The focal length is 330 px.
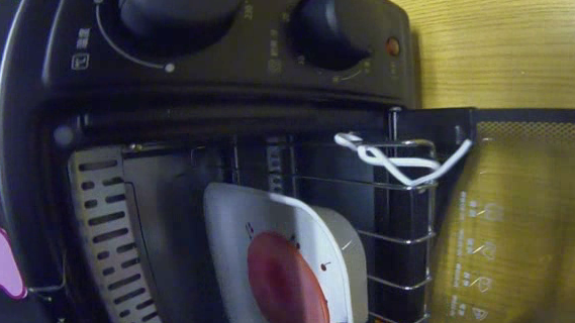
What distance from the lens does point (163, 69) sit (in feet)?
0.28

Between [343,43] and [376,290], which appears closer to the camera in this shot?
[343,43]

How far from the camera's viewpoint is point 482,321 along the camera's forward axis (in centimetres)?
15.6

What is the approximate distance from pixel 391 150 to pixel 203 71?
0.299 feet

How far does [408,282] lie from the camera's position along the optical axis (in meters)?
0.15

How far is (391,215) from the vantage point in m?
0.16

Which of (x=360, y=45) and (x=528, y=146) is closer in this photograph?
(x=360, y=45)

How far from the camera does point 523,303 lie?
5.37 inches

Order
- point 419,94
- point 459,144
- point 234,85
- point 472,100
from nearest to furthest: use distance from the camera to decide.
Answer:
point 234,85 < point 459,144 < point 472,100 < point 419,94

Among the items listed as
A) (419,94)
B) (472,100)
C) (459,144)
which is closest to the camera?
(459,144)

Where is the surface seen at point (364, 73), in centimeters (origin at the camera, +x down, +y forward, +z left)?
(-4.4, 13.5, -3.1)

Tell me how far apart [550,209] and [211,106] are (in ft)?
0.54

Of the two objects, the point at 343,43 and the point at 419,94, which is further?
the point at 419,94

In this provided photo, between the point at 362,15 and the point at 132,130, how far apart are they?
98 mm

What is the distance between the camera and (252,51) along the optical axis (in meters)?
0.10

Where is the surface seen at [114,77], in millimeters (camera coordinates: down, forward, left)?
(-26, 76, 46)

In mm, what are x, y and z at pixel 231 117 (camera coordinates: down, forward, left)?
(-17, 108, 19)

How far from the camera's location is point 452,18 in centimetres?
16.5

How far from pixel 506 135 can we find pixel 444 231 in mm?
77

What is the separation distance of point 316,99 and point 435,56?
104mm

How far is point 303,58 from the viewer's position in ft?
0.38

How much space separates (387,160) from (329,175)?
5.3 cm

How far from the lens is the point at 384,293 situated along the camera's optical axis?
0.17m
